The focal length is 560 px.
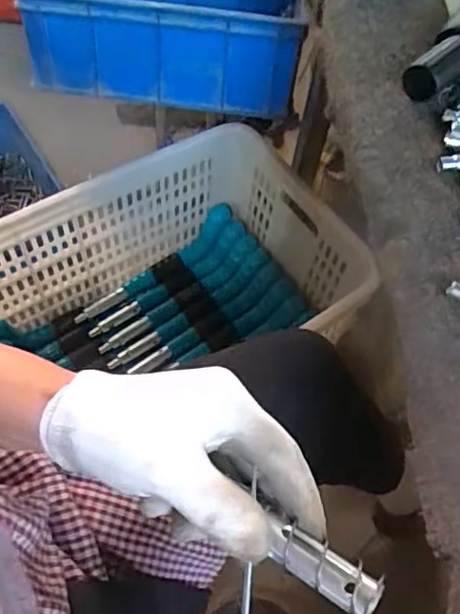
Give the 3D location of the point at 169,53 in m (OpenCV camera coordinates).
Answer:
(-0.085, -0.349, 0.769)

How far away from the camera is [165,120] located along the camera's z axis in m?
1.239

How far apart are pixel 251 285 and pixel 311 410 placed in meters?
0.268

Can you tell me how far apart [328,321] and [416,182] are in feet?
1.014

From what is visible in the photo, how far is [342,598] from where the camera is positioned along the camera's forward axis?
0.247 metres

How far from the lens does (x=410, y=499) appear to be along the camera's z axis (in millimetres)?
810

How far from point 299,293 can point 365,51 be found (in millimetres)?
461

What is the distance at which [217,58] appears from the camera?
0.771 meters

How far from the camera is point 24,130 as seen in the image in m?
1.079

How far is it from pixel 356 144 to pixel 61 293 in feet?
2.002

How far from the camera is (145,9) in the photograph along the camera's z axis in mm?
723

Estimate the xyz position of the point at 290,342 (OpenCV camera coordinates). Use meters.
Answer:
(0.085, 0.050, 0.789)

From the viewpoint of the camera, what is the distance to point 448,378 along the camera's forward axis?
1.189ft

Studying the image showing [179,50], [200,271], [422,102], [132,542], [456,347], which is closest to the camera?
[456,347]

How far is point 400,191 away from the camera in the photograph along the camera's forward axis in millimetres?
443

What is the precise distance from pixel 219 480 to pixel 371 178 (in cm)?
30.0

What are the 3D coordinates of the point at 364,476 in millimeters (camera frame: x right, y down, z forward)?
(186, 234, 781)

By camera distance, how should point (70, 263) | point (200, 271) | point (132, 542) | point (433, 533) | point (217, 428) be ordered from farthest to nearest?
point (200, 271) > point (70, 263) > point (132, 542) > point (433, 533) > point (217, 428)

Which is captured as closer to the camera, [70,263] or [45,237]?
[45,237]

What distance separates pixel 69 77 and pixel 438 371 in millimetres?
698

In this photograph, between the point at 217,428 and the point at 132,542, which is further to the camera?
the point at 132,542

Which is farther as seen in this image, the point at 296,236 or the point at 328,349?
the point at 296,236

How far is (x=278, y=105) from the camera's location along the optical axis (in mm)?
834
